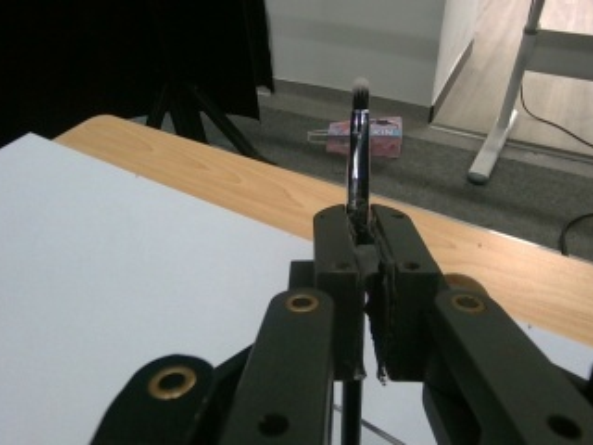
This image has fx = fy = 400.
Give the range difference of point <414, 82> relative to the brush shaft seen at <354, 162>.

Point <414, 82> sits 1.476 m further back.

Do you think point <28, 423> or point <328, 262> is closer to the camera?

The closer one is point <328, 262>.

What's the camera's distance to point <108, 258>?

Estimated at 0.362 m.

Distance between the brush shaft seen at <354, 162> and point <28, 423> please

I get 0.277 m.

